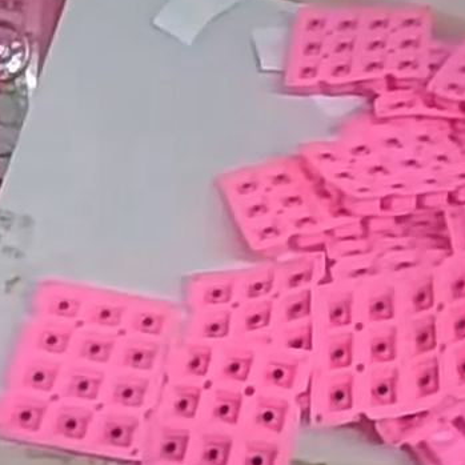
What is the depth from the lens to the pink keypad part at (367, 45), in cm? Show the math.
Edge pixels: (287, 49), (430, 51)
Actual size across the view: about 6.2 cm
Size in pixels = sqrt((430 - 287)^2 + (51 - 49)^2) = 143 px
Focal length: about 1040 px
Depth = focal length * actual size / size in pixels = 1040 * 6.2 / 143 = 45.1 cm
